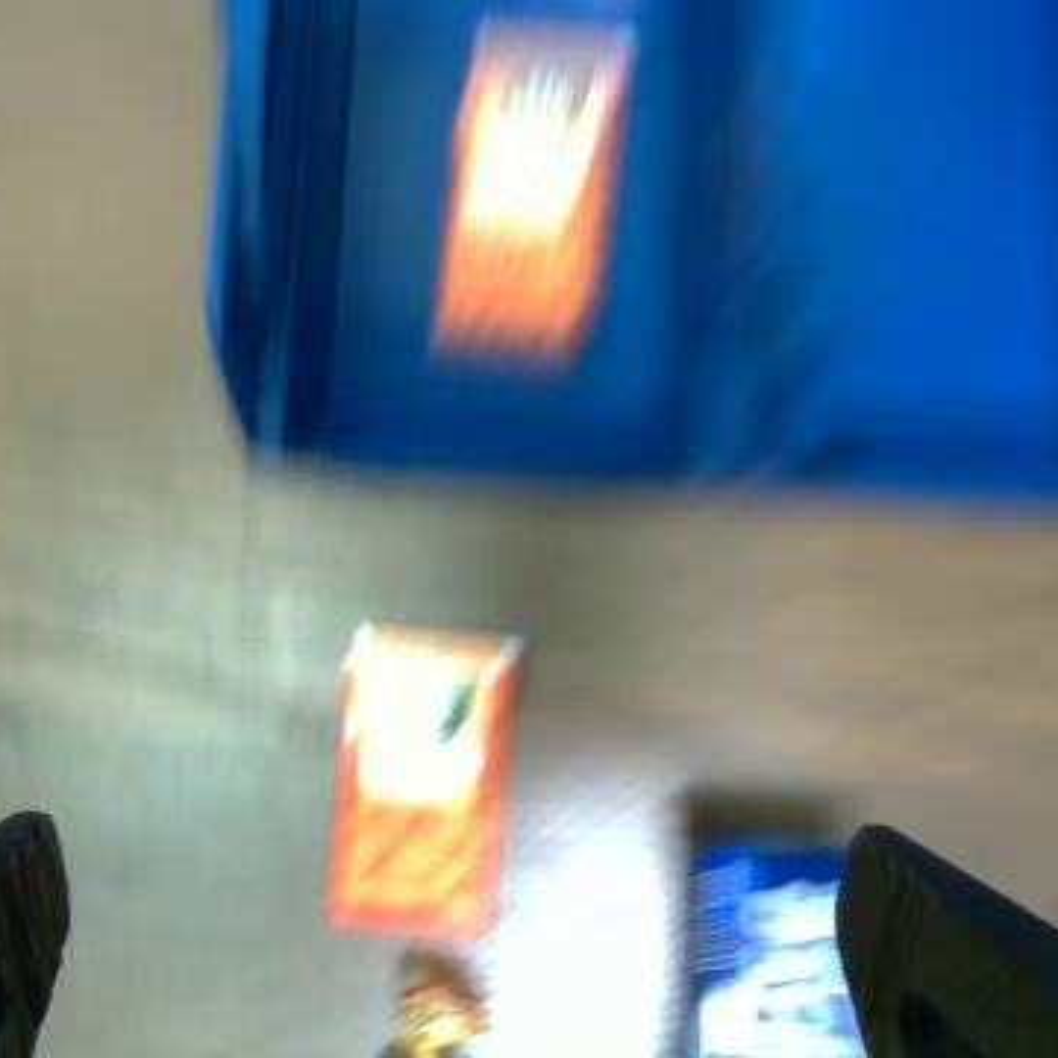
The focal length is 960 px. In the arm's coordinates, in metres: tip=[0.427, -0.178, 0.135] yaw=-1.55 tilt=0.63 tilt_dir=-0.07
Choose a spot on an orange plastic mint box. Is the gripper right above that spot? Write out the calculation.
Orange plastic mint box: at (430, 680)
Spot straight below the gripper: (432, 770)
Gap right in the picture ≈ -0.001 m
Gap up in the picture ≈ 0.021 m
Picture right, in the arm's axes = (cos(yaw), sin(yaw)) = (cos(-1.55), sin(-1.55)) = (0.021, -1.000)
Picture up, in the arm's axes = (-sin(yaw), cos(yaw)) = (1.000, 0.021)
Move = gap right × picture right + gap up × picture up = -0.001 × (0.021, -1.000) + 0.021 × (1.000, 0.021) = (0.021, 0.001) m
Goal = tip + move = (0.427, -0.178) + (0.021, 0.001) = (0.448, -0.177) m
Distance to move = √(0.021² + 0.001²) = 0.021 m
Lined up (within 0.02 m)? 0.021 ≥ 0.02, so no
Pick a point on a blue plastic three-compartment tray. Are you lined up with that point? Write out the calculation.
Blue plastic three-compartment tray: at (1003, 251)
Spot straight below the gripper: (432, 770)
Gap right in the picture ≈ 0.141 m
Gap up in the picture ≈ 0.131 m
Picture right, in the arm's axes = (cos(yaw), sin(yaw)) = (cos(-1.55), sin(-1.55)) = (0.021, -1.000)
Picture up, in the arm's axes = (-sin(yaw), cos(yaw)) = (1.000, 0.021)
Move = gap right × picture right + gap up × picture up = 0.141 × (0.021, -1.000) + 0.131 × (1.000, 0.021) = (0.134, -0.138) m
Goal = tip + move = (0.427, -0.178) + (0.134, -0.138) = (0.561, -0.316) m
Distance to move = √(0.134² + (-0.138)²) = 0.192 m
Lined up (within 0.02 m)? 0.192 ≥ 0.02, so no
